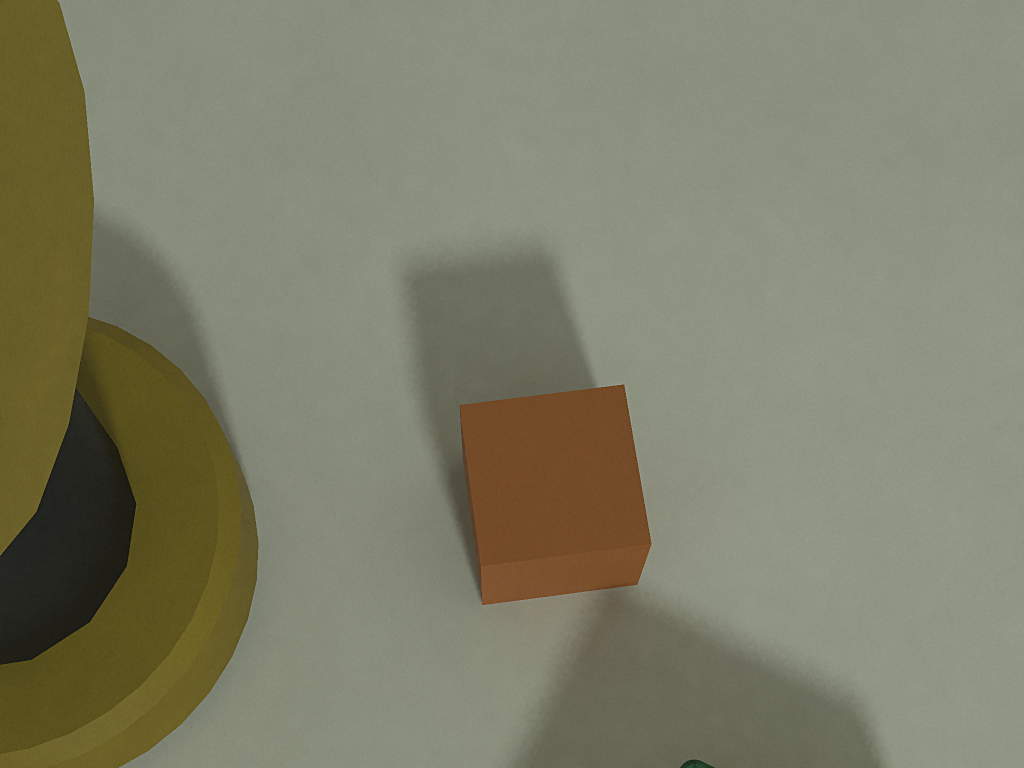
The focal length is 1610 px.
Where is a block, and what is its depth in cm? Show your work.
Position in the image: (554, 494)
Edge pixels: (469, 505), (640, 482)
Apparent span = sqrt((640 - 469)^2 + (505 - 482)^2) = 173 px
Physical span: about 3.7 cm
Distance = focal length * physical span / apparent span = 1610 * 3.7 / 173 = 34.4 cm
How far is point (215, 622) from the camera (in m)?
0.34
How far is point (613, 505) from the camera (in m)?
0.34
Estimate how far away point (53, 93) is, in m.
0.22
